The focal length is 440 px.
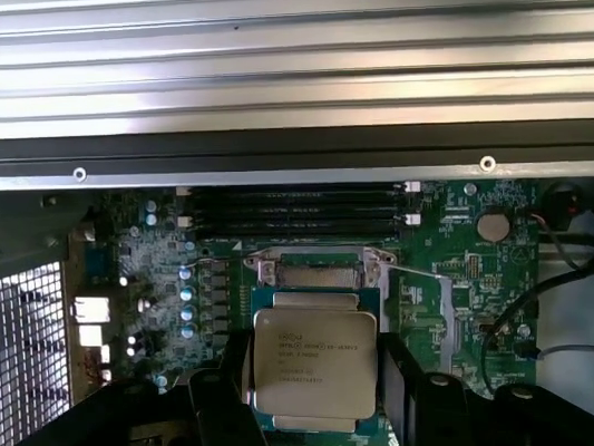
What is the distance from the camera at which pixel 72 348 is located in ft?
0.941

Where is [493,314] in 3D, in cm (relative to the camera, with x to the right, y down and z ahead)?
(13.1, 6.2, 29.8)

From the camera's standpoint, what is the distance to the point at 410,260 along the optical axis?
0.980 feet

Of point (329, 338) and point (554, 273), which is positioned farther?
point (554, 273)

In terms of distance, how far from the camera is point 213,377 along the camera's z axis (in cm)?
10.5

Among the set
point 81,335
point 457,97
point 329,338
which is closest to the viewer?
point 329,338

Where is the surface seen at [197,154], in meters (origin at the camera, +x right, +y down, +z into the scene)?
(-0.034, -0.023, 0.148)

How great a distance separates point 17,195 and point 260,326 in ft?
0.436

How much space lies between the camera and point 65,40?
323 millimetres

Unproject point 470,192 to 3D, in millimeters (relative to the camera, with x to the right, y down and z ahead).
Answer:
(114, -20, 291)

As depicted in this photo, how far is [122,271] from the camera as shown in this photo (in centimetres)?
31.3

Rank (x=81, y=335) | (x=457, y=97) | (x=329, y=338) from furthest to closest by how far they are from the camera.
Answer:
(x=457, y=97)
(x=81, y=335)
(x=329, y=338)

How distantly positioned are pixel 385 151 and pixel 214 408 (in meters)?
0.094

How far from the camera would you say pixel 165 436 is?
0.095 m

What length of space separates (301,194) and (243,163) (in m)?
0.152

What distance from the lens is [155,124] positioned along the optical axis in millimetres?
325

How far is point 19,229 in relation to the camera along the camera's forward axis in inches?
8.07

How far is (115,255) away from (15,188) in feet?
0.543

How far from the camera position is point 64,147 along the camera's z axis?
15.2 cm

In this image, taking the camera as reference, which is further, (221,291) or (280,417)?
(221,291)

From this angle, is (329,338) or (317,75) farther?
(317,75)

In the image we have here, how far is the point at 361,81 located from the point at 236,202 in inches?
4.89

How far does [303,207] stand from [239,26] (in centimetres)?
14.3
